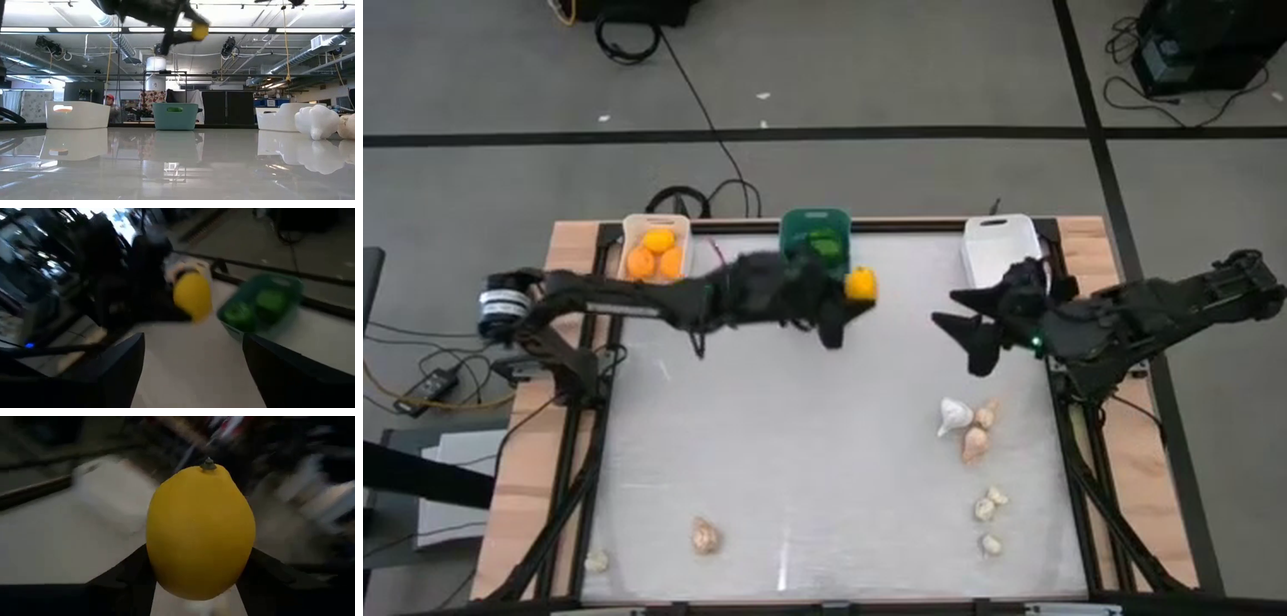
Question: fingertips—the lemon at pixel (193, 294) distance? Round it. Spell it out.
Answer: Eleven centimetres

